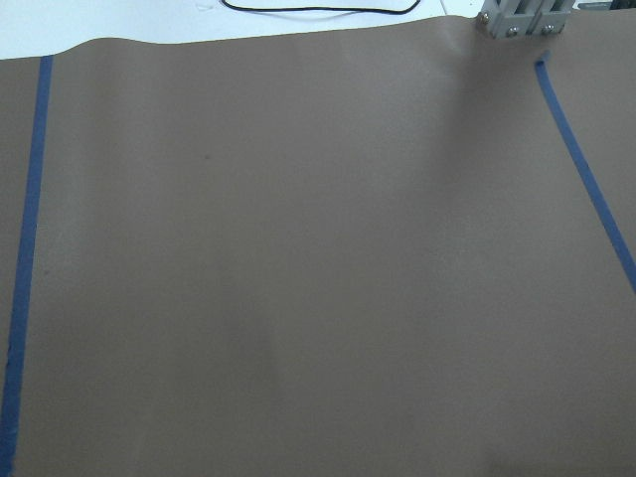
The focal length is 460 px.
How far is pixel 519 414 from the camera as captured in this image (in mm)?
272

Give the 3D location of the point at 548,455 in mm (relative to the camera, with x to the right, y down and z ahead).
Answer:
(131, 122, 263)

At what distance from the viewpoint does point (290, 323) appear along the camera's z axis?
28.9cm

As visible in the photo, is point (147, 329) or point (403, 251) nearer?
point (147, 329)

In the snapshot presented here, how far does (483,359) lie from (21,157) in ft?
1.134

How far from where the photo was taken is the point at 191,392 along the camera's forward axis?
270 millimetres

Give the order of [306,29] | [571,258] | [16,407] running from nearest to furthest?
[16,407]
[571,258]
[306,29]

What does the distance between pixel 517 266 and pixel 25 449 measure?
1.040ft

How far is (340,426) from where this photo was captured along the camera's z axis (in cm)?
26.5

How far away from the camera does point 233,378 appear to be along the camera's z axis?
0.274m

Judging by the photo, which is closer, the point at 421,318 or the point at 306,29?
the point at 421,318

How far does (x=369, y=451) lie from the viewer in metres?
0.260

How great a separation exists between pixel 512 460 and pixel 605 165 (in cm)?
23.0

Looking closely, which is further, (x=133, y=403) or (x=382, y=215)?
(x=382, y=215)

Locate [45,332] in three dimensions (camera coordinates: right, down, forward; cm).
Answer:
(-16.6, 5.6, 28.1)

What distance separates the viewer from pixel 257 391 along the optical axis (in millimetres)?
272

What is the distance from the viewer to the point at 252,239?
12.32 inches

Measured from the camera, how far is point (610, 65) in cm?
39.5

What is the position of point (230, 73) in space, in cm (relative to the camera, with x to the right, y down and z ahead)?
(-7.1, -13.6, 37.4)

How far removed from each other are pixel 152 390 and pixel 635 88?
43.6 cm

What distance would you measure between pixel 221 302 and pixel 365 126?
17.3cm

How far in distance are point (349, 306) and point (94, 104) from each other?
24.7 cm

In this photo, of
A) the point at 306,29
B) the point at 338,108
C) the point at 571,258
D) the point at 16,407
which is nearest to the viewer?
the point at 16,407
